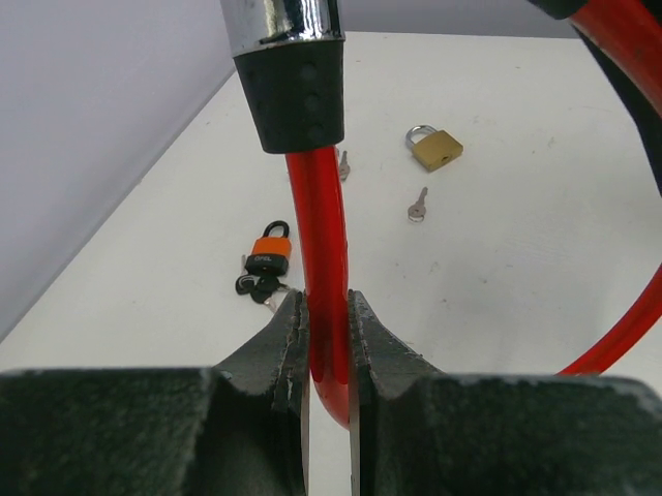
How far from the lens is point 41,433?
0.03m

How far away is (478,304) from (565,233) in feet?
0.38

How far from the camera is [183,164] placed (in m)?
0.61

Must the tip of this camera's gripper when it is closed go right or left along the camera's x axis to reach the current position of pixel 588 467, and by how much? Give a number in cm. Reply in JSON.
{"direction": "right", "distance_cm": 1.9}

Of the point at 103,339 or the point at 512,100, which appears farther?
the point at 512,100

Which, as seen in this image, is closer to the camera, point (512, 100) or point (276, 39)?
point (276, 39)

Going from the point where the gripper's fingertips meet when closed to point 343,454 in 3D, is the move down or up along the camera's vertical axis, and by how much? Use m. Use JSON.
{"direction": "down", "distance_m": 0.152}

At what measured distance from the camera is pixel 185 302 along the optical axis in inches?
18.43

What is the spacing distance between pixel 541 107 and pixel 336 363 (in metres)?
0.49

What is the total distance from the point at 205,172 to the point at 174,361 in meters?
0.28

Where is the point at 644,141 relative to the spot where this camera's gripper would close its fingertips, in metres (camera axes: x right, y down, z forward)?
(0.125, -0.062, 0.010)

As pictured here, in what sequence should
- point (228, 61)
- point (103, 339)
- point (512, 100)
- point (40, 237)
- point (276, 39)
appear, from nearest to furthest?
1. point (276, 39)
2. point (103, 339)
3. point (512, 100)
4. point (40, 237)
5. point (228, 61)

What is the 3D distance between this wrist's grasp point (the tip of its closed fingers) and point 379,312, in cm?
26.1

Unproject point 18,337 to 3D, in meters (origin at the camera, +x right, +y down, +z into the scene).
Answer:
(-0.395, 0.108, 0.505)

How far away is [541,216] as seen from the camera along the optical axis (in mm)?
414

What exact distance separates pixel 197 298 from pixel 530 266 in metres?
0.36

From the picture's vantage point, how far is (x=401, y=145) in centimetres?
51.9

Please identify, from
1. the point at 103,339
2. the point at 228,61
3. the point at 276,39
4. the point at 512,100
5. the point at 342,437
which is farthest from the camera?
the point at 228,61

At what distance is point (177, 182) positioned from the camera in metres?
0.59

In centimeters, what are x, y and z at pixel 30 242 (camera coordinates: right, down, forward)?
(-40.2, -1.3, 53.6)

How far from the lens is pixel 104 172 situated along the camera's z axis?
1.975ft

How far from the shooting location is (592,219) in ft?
1.30

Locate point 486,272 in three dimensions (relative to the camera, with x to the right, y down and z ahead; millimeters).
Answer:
(152, 20, 396)

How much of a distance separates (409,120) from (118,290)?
0.43 metres

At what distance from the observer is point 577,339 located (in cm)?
34.2

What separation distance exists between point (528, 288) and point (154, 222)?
1.540 ft

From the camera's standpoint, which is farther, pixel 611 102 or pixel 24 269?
pixel 24 269
